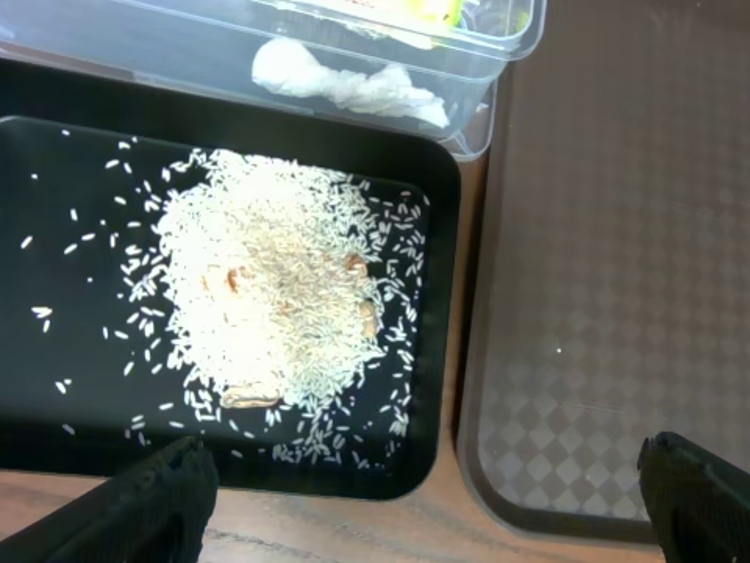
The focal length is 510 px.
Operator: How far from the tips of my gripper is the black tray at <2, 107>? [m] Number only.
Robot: 0.316
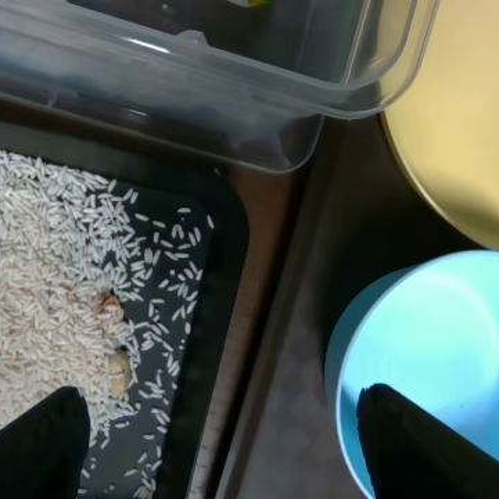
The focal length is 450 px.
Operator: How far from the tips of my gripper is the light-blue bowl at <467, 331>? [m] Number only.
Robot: 0.183
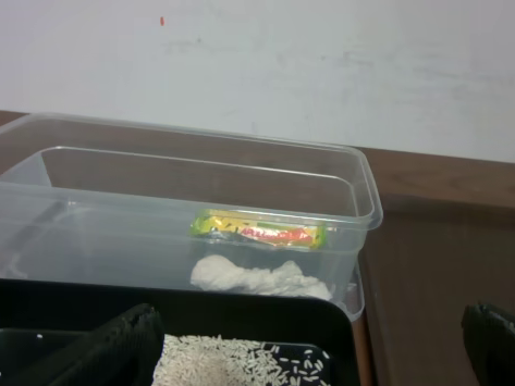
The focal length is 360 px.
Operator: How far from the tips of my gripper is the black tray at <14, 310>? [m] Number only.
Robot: 0.265
